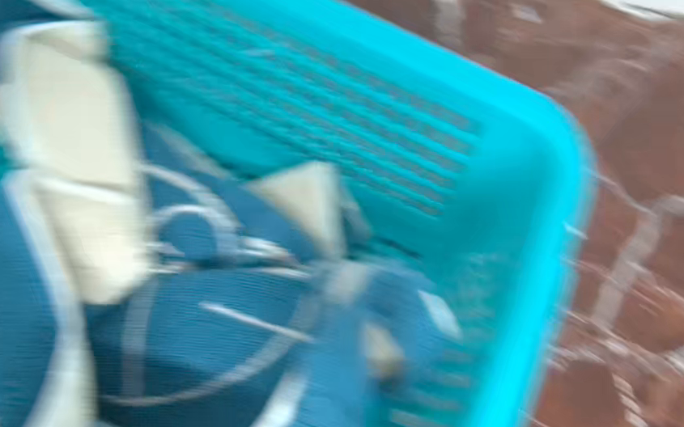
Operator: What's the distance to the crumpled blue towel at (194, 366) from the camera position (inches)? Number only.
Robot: 10.7
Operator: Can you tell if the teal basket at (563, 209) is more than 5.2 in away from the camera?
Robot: yes
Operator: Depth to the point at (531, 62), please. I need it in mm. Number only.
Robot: 371
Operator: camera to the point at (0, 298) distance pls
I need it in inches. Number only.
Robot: 9.2
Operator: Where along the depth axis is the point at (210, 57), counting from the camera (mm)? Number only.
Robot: 298
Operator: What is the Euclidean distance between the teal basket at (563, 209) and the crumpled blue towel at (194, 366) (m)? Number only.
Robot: 0.188
